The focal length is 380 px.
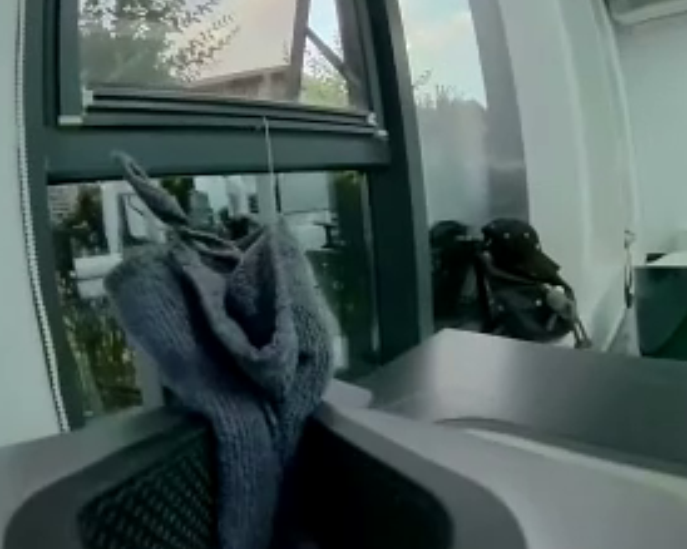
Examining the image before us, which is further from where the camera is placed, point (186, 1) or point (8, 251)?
point (186, 1)

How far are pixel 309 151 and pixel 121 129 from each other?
365 millimetres

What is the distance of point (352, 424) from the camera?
86 millimetres

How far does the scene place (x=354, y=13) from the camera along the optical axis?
2.667ft

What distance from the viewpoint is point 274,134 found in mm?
652

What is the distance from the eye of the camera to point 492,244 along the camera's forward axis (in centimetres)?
133.1

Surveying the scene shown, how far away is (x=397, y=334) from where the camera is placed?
3.348 ft

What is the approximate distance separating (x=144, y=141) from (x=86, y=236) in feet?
0.62

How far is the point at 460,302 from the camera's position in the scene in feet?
4.59

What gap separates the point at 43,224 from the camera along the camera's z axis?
36.9 centimetres

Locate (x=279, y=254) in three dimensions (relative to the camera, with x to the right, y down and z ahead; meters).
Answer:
(-0.016, -0.005, 0.094)

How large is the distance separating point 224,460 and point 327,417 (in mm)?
26

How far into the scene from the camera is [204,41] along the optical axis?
595mm

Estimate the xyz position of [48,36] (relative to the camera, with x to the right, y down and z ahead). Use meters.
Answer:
(-0.396, -0.320, 0.356)

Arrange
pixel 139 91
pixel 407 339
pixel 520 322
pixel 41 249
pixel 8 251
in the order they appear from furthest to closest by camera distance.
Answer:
1. pixel 520 322
2. pixel 407 339
3. pixel 139 91
4. pixel 41 249
5. pixel 8 251

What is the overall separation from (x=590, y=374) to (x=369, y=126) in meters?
0.67

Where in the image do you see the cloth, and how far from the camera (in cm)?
(229, 389), 8.4 cm

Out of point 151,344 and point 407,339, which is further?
point 407,339
